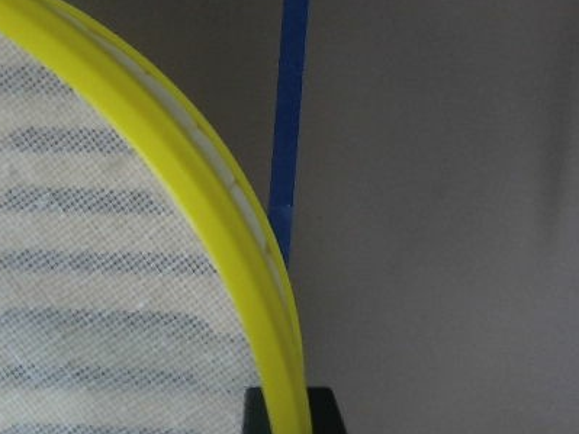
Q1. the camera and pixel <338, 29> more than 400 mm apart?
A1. no

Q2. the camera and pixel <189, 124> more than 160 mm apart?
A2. no

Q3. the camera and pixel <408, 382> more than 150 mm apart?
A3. yes

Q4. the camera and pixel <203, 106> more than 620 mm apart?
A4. no

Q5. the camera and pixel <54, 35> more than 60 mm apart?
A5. yes

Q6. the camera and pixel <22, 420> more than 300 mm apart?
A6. no

